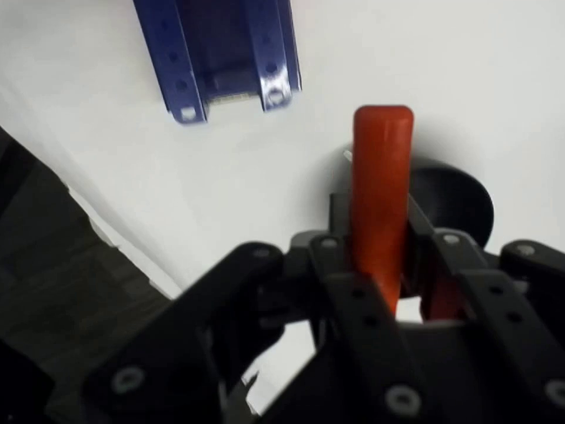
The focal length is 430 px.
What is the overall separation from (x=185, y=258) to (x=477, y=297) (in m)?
0.40

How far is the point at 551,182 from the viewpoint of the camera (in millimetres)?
433

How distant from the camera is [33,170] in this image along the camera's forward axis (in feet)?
4.53

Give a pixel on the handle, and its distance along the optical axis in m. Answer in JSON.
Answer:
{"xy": [382, 159], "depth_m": 0.128}

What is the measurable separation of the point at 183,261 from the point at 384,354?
408 millimetres

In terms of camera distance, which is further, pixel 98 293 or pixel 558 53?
pixel 98 293

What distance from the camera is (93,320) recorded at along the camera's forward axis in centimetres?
165.5

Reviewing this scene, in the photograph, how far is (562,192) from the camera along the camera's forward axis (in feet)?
1.44

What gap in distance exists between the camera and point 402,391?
0.07 meters

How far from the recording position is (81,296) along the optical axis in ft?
5.25

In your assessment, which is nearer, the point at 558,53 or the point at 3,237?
the point at 558,53

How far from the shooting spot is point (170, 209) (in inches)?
17.23

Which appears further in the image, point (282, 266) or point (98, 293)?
point (98, 293)

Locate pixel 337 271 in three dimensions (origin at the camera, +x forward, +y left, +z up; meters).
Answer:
(0.113, -0.015, -0.016)

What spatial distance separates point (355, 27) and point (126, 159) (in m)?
0.24

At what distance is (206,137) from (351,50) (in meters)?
0.15

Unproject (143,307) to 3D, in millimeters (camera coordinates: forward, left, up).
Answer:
(1630, 512, -352)

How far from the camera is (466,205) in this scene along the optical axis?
0.41 metres
